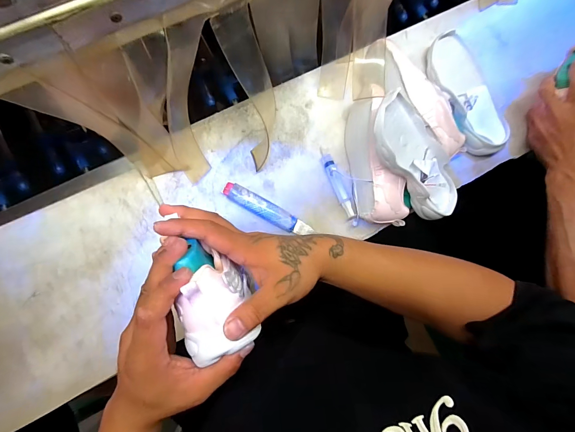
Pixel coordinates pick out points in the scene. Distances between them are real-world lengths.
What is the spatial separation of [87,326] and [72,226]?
0.150 m

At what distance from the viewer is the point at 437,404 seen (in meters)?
0.238

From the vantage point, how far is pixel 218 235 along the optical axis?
0.292 m

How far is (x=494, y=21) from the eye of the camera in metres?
0.557

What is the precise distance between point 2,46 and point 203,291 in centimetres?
26.8

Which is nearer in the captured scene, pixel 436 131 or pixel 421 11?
pixel 436 131

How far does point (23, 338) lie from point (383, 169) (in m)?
0.575

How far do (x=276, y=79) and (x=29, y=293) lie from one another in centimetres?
51.2

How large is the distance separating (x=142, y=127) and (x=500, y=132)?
554 mm

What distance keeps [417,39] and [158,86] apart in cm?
45.1

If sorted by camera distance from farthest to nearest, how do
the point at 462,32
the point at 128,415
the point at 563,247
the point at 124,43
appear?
1. the point at 462,32
2. the point at 563,247
3. the point at 124,43
4. the point at 128,415

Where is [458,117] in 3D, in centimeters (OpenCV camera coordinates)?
(28.7, -16.5, 50.7)

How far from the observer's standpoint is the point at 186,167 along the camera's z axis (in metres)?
0.473

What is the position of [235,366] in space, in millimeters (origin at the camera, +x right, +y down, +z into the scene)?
(-48, 139, 280)

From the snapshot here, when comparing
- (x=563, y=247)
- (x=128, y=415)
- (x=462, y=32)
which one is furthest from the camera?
(x=462, y=32)

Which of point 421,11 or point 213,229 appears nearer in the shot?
point 213,229

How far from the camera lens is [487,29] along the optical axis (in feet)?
1.805

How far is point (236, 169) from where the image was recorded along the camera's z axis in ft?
1.607

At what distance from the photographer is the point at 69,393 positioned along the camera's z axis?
43.3 centimetres

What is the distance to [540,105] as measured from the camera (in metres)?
0.484

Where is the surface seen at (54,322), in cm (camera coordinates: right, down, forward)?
(-33.9, 15.5, 44.1)

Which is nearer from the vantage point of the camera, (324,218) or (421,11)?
(324,218)

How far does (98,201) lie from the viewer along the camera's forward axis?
1.545ft
